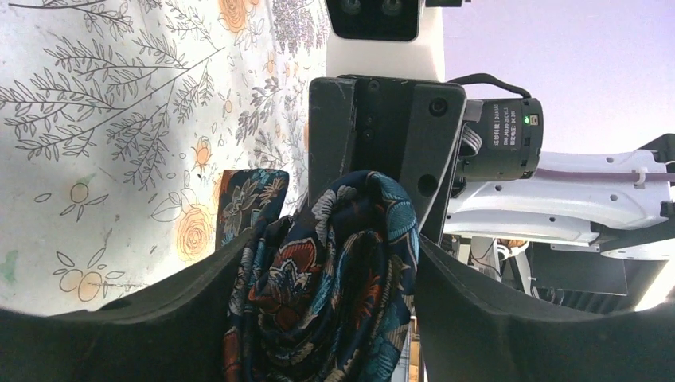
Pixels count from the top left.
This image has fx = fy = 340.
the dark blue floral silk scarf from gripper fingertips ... 0.05 metres.
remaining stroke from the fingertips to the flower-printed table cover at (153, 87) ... 0.08 metres.
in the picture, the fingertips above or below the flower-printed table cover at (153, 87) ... Below.
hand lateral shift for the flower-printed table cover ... 0.10 metres left.
